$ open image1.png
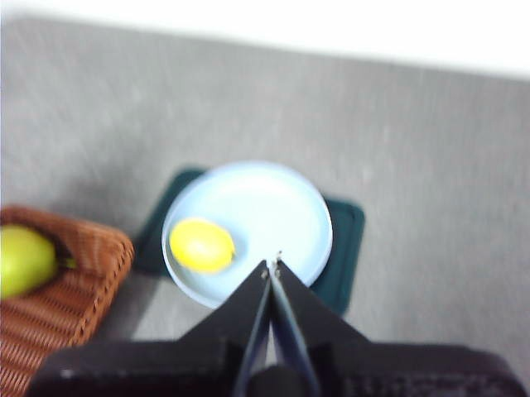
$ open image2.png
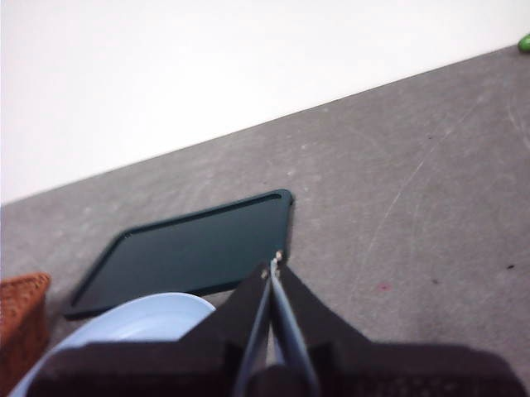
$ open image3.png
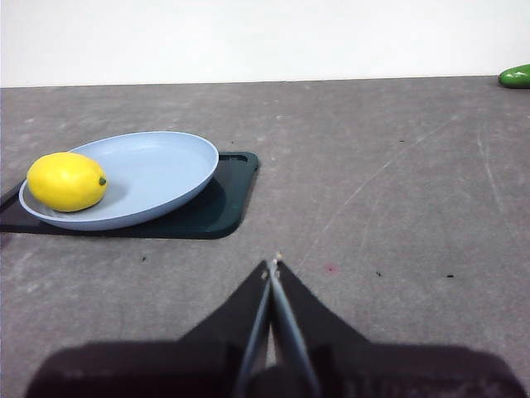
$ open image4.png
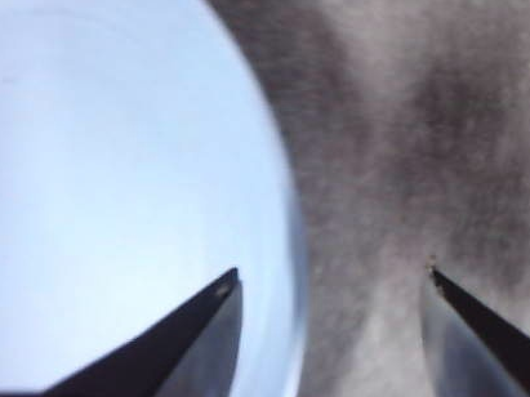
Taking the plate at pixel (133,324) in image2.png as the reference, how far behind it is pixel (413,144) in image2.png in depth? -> 0.121 meters
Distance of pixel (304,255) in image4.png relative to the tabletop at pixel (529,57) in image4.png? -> 0.075 meters
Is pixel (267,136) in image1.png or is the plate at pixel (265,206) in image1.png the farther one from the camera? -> pixel (267,136) in image1.png
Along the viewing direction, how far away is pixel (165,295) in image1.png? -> 0.427 meters
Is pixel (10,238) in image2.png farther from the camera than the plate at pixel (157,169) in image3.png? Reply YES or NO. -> YES
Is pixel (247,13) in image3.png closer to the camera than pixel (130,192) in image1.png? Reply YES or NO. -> NO
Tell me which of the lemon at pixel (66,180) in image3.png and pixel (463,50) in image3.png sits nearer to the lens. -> the lemon at pixel (66,180) in image3.png
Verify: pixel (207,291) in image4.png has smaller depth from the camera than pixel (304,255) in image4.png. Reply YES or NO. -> YES
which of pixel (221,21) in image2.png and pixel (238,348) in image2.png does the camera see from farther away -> pixel (221,21) in image2.png
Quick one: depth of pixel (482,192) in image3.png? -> 0.378 meters
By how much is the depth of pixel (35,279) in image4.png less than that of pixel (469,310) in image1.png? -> 0.203 meters
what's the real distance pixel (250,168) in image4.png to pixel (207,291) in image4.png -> 0.050 meters
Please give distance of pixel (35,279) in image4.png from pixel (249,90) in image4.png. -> 0.095 meters
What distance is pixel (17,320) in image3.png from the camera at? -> 0.276 meters
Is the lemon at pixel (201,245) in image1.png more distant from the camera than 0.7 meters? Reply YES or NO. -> NO
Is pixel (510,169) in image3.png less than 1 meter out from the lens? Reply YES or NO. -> YES
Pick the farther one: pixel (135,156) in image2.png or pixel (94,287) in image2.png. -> pixel (135,156) in image2.png
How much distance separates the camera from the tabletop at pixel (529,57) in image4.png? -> 0.125 meters
